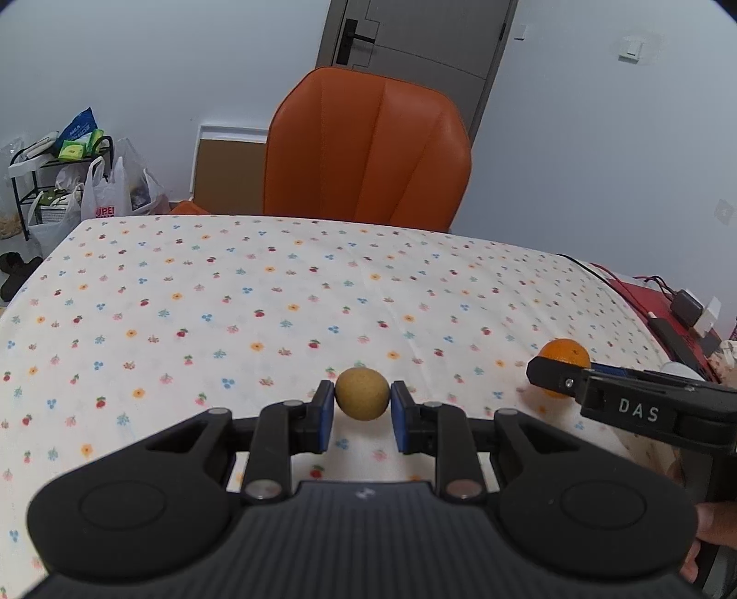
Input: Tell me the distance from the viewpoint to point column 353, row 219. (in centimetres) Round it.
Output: 89 centimetres.
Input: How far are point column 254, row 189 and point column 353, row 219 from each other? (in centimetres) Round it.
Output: 86 centimetres.
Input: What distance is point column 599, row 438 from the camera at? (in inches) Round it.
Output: 8 inches.
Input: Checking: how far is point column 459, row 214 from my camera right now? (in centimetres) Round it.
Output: 184 centimetres.
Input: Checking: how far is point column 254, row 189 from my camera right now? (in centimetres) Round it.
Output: 151 centimetres.
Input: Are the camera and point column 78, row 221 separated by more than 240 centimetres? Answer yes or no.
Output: No.
